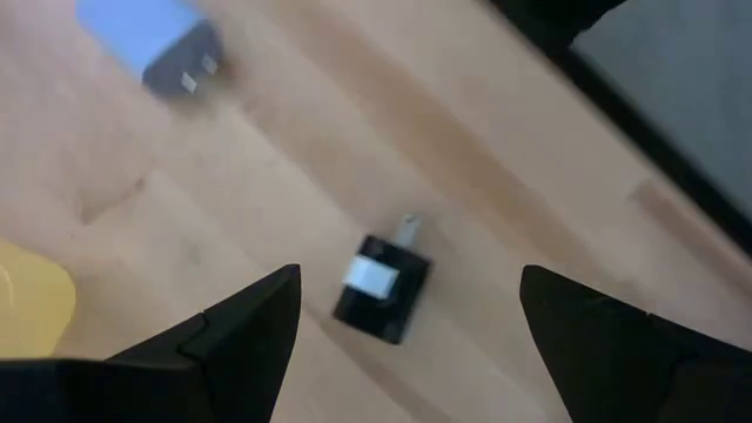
how far left-right is the white charger block at <155, 33> relative to the hand
Report lengths in millimetres.
116 left
How far off is the metal prong at <408, 228> from the hand's fingertips, in millimetres?
91
With 140 millimetres more along my pointing direction, would I still be short of the white charger block at <155, 33>?
No.
